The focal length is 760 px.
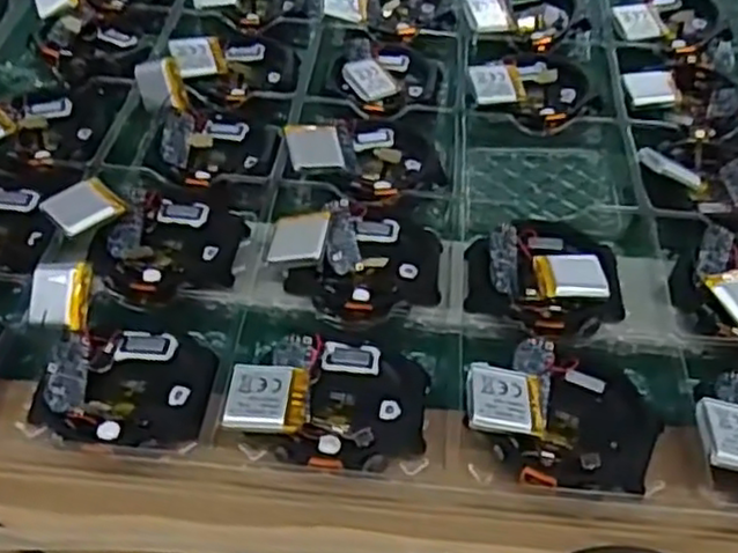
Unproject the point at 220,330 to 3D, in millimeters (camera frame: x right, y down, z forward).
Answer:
(-51, 19, 263)

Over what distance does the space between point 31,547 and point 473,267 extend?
0.167 meters

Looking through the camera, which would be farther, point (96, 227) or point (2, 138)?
point (2, 138)

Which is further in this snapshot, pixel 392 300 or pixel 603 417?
pixel 392 300

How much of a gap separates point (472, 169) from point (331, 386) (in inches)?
5.11

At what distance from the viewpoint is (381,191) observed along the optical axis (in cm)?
30.0

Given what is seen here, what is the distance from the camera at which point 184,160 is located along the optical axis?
0.313 meters

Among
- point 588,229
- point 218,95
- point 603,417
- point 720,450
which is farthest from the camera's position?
point 218,95

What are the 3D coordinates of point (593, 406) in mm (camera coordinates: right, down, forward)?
(71, 41, 239)

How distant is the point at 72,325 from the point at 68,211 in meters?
0.051

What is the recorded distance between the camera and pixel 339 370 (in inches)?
9.67

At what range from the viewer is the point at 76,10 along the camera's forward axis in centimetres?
36.8

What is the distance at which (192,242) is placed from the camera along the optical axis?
0.930 ft

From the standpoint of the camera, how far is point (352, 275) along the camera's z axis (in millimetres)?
275

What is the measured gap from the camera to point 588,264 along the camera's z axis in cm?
26.8

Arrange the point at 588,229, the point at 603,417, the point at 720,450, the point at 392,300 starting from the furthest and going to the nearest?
the point at 588,229
the point at 392,300
the point at 603,417
the point at 720,450

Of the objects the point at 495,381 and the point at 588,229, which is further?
the point at 588,229

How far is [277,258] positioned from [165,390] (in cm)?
6.0

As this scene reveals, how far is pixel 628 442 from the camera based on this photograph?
9.11 inches

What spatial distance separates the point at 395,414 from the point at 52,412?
102 mm

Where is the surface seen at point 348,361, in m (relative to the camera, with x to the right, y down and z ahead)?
(-0.007, 0.027, 0.247)

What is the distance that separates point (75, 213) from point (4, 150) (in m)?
0.067

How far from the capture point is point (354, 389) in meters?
0.243
